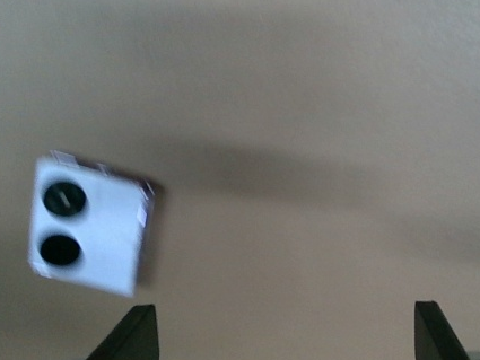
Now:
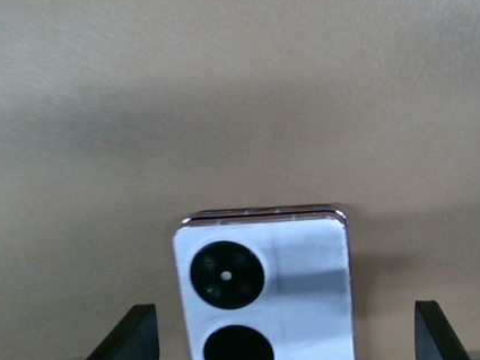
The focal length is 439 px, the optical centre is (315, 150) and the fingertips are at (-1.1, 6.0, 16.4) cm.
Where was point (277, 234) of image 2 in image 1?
[102, 189]
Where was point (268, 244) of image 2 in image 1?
[96, 193]
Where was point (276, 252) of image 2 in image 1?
[99, 199]
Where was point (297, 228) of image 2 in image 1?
[115, 188]
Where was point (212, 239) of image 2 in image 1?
[64, 177]
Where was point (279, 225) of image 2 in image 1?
[104, 182]
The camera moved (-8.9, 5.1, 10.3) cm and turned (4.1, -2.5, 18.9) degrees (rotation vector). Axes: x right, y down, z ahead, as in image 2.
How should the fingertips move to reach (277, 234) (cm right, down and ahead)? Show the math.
In image 1: (102, 189)
Lens distortion: small
With the camera's turn undone = (102, 189) rotated by (-4.1, 2.5, -18.9) degrees = (151, 283)
Parallax in x = 151 - 277 = -126 px
Pixels from centre = 151 - 315 = -164 px
Depth = (focal length × move right - pixels from centre × move ahead) / parallax = (439 × (-8.9) - (-164) × 10.3) / (-126) = (-3907.1 - (-1689.2)) / (-126) = -2217.9 / (-126) = 17.6 cm
Right of the camera = (x - centre x) × depth / focal length = (277 - 315) × 17.6 / 439 = -1.5 cm
Down from the camera = (y - centre y) × depth / focal length = (234 - 150) × 17.6 / 439 = 3.4 cm
Offset = (right, down, depth) - fingertips = (-1.5, 3.4, 17.6) - (-1.1, 6.0, 16.4) = (-0.4, -2.6, 1.2) cm
If I closed now, would that point be between the fingertips? no
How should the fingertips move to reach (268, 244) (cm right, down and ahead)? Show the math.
In image 1: (96, 193)
Lens distortion: small
With the camera's turn undone = (96, 193) rotated by (-4.1, 2.5, -18.9) degrees = (147, 289)
Parallax in x = 147 - 268 = -121 px
Pixels from centre = 147 - 315 = -168 px
Depth = (focal length × move right - pixels from centre × move ahead) / parallax = (439 × (-8.9) - (-168) × 10.3) / (-121) = (-3907.1 - (-1730.4)) / (-121) = -2176.7 / (-121) = 18.0 cm
Right of the camera = (x - centre x) × depth / focal length = (268 - 315) × 18.0 / 439 = -1.9 cm
Down from the camera = (y - centre y) × depth / focal length = (244 - 150) × 18.0 / 439 = 3.9 cm
Offset = (right, down, depth) - fingertips = (-1.9, 3.9, 18.0) - (-1.1, 6.0, 16.4) = (-0.8, -2.1, 1.6) cm
If I closed now, would that point be between the fingertips? no
